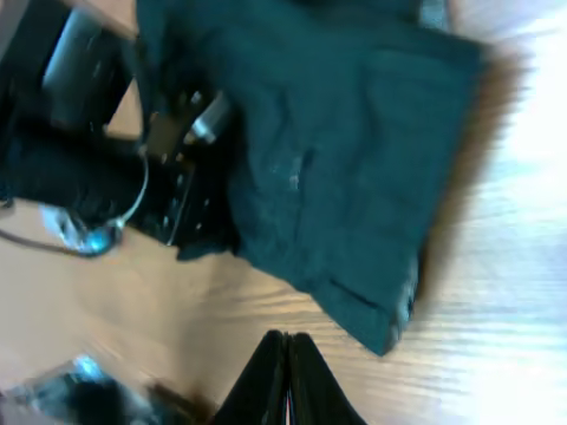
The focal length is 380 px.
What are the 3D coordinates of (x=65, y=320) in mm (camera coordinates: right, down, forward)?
(-605, 300, 1063)

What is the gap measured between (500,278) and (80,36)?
280 mm

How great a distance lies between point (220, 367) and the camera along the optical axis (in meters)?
0.52

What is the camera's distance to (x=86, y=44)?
20.9 cm

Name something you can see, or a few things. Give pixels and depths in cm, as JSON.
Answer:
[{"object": "garment", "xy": [350, 130], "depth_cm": 24.1}]

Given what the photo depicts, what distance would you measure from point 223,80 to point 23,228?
0.89m

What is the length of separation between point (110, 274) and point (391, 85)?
0.74 m

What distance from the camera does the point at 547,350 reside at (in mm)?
221

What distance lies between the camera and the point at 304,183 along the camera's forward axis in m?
0.28

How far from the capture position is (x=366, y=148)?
0.24 meters

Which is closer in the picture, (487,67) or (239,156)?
(487,67)

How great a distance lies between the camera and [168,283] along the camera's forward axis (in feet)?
1.94

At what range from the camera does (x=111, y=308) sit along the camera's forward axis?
82.5cm

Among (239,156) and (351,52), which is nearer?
(351,52)

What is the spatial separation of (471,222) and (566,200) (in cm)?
5.2

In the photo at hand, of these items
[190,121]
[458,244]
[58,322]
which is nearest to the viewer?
[458,244]

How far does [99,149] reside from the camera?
24.8 centimetres

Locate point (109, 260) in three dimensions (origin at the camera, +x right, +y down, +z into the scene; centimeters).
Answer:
(-35.6, 9.8, 78.5)
